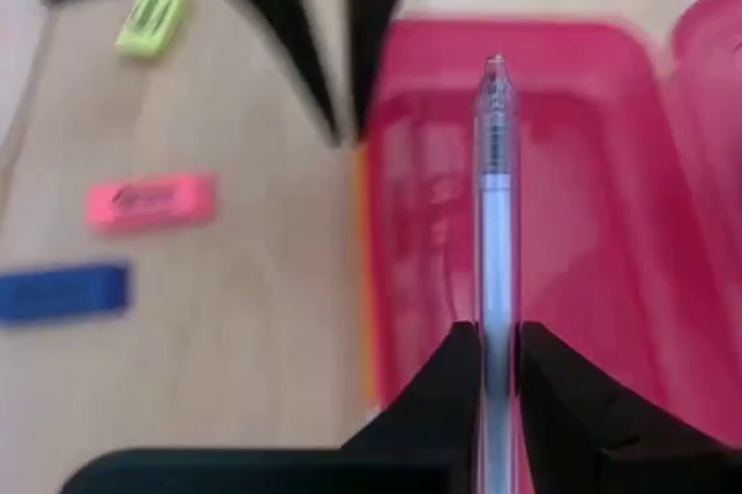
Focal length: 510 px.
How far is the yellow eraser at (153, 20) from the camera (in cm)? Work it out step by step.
Physical size ≈ 2.5 cm
Edges: (132, 10), (175, 31)
Apparent size = √((175 − 132)² + (31 − 10)²) = 48 px
Depth = focal length × physical size / apparent size = 510 × 2.5 / 48 = 26.6 cm
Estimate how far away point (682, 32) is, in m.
0.245
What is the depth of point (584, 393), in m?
0.072
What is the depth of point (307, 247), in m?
0.225
